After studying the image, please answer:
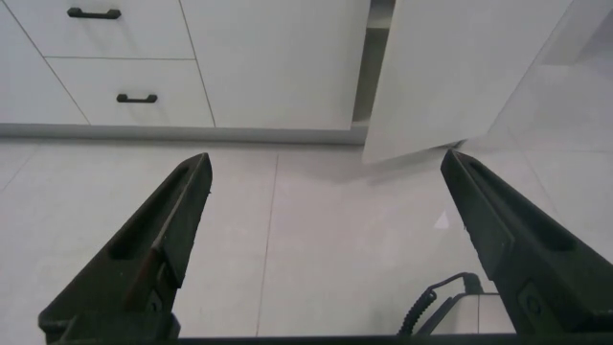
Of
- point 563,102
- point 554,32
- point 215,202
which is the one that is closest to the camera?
point 554,32

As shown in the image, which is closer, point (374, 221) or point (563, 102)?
point (374, 221)

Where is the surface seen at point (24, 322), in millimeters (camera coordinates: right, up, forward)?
(-591, -306, 652)

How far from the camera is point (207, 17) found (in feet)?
2.130

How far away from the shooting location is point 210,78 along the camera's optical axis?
2.508ft

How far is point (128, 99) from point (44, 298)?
1.641 feet

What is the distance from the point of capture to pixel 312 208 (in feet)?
2.775

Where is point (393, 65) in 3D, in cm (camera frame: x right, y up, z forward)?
(17.8, 22.7, 63.9)

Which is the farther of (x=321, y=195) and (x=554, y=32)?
(x=321, y=195)

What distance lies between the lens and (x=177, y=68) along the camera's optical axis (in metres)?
0.745

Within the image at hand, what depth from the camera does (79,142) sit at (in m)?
0.993

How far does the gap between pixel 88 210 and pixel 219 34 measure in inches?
22.97

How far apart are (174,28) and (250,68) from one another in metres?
0.179

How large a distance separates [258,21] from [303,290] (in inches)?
23.30

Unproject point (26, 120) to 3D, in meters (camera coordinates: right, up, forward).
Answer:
(-0.808, 0.164, 0.895)

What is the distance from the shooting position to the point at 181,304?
0.685 m

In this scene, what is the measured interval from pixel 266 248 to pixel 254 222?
0.269ft

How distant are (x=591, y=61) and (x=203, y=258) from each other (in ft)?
5.785

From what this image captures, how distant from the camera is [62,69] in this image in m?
0.755

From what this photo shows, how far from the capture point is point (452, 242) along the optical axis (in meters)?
0.790

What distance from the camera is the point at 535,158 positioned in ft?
3.227

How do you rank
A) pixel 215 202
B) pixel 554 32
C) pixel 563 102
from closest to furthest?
pixel 554 32 → pixel 215 202 → pixel 563 102
